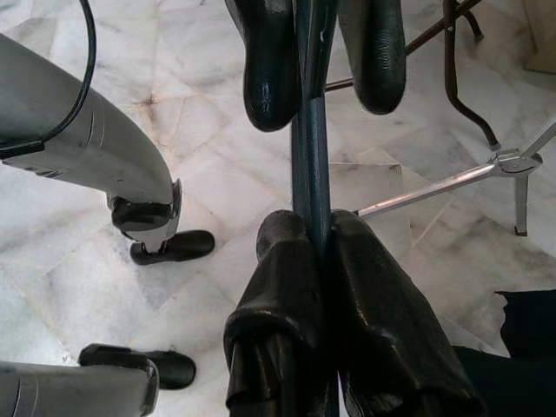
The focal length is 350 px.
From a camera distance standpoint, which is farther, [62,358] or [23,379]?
[62,358]

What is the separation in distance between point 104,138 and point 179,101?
73.1 cm

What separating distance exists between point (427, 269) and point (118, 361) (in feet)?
2.343

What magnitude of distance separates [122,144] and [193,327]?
51.9 centimetres

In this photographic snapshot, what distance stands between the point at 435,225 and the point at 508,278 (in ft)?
0.702

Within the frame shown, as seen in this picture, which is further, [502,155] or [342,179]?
[342,179]

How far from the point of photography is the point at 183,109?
992mm

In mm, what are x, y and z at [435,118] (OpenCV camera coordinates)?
(461, -260, 1035)

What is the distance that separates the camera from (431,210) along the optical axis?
3.040 feet

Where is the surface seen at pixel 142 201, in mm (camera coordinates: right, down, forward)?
(-169, -7, 439)

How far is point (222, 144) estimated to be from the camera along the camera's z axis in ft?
3.131

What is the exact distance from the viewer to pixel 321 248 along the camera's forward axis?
80mm

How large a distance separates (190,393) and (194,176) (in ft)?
1.621

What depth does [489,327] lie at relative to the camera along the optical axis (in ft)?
2.723

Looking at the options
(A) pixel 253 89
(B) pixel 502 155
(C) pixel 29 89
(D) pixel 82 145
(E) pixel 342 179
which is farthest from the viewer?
(E) pixel 342 179

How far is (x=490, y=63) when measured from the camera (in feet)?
3.755

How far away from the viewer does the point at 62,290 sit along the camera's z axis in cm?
76.6

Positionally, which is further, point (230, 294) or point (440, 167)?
point (440, 167)

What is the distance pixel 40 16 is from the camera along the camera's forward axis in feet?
3.619

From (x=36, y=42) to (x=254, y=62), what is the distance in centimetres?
129.1

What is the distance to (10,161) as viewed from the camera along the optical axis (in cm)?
27.4

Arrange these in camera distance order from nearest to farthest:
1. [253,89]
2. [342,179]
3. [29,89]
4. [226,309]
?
[253,89] → [29,89] → [226,309] → [342,179]

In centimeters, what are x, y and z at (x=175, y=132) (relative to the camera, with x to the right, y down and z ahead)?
(-28.2, -20.3, 95.9)
